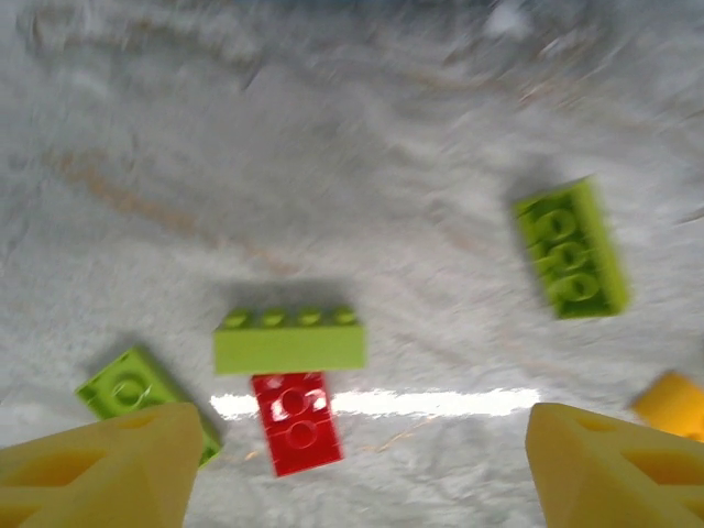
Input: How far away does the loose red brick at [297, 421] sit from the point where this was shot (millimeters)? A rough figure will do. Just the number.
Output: 194
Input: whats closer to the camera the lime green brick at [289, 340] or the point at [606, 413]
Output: lime green brick at [289, 340]
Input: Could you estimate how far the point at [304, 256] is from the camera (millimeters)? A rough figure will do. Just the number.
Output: 210
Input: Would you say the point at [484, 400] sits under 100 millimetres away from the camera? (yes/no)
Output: No
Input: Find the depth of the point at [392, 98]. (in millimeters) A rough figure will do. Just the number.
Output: 210
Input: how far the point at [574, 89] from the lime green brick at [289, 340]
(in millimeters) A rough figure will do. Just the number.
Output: 190
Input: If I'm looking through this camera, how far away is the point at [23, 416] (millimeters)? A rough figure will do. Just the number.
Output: 200
